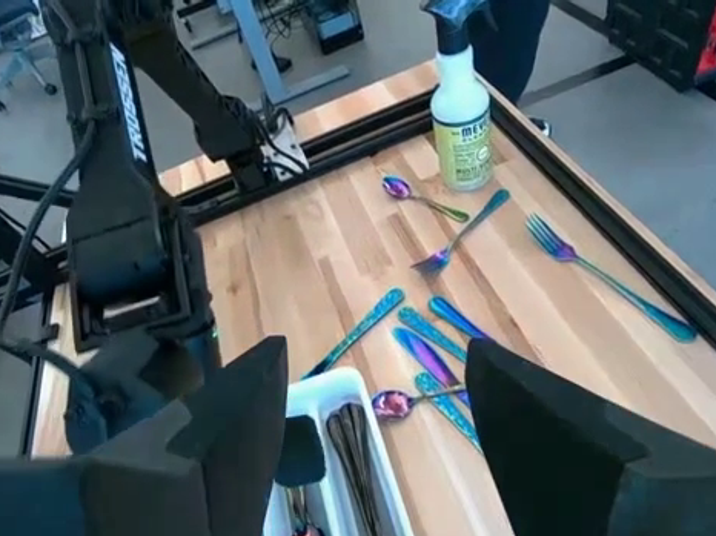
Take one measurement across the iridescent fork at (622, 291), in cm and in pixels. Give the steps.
Real size ≈ 20.6 cm
Opposite edges: (528, 224), (690, 340)
Apparent size = √((690 - 528)² + (340 - 224)²) = 199 px
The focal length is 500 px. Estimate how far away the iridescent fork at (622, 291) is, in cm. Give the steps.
Depth = focal length × real size / apparent size = 500 × 20.6 / 199 = 51.8 cm
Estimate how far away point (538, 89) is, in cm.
189.6
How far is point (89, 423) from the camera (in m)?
0.255
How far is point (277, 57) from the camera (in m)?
2.616
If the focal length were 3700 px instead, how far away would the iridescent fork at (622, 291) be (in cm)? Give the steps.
Depth = focal length × real size / apparent size = 3700 × 20.6 / 199 = 383.0 cm
